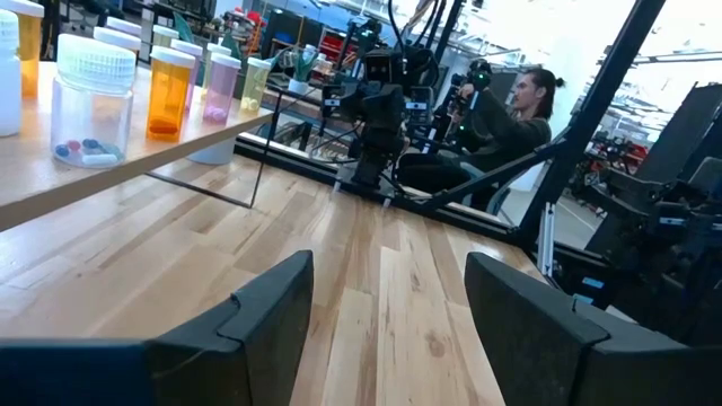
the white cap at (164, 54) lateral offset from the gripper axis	left by 14.2 centimetres
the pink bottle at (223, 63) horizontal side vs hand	left
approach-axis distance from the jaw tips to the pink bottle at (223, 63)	27.5 centimetres
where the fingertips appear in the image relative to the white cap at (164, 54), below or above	below
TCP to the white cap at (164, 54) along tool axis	16.1 centimetres
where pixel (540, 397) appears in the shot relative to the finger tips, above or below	below
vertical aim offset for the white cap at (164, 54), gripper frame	up by 6.8 centimetres
